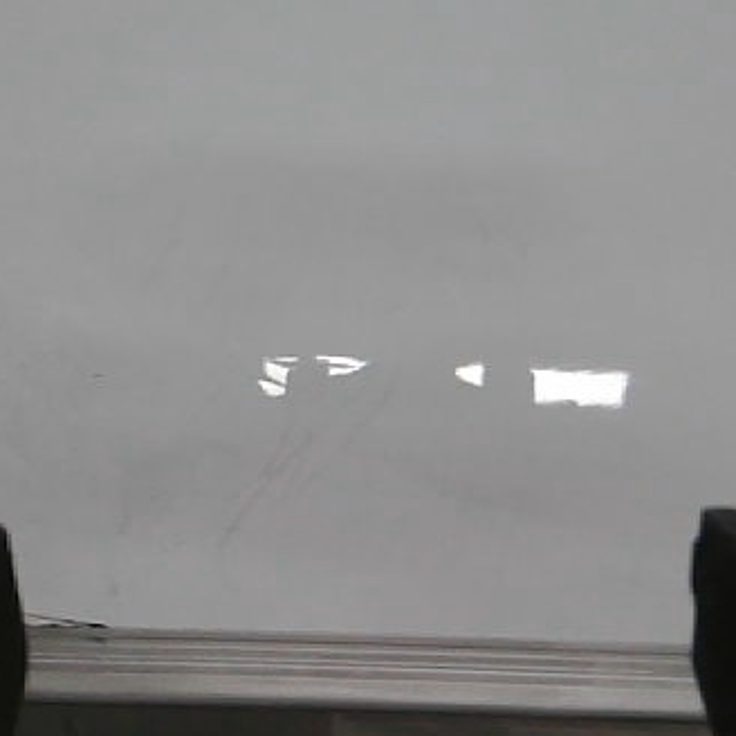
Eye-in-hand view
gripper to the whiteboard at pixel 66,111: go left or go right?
Left

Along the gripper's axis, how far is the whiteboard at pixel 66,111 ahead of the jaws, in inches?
Around 8.0 inches

